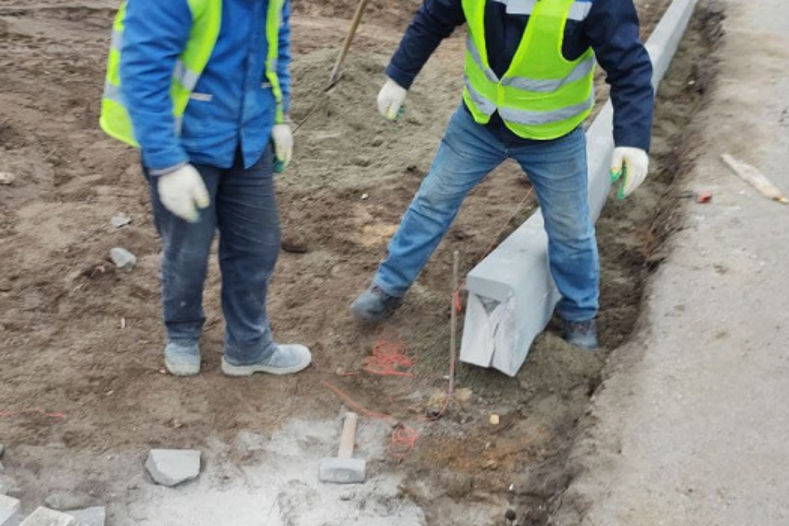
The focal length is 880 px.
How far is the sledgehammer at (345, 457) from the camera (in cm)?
311.7
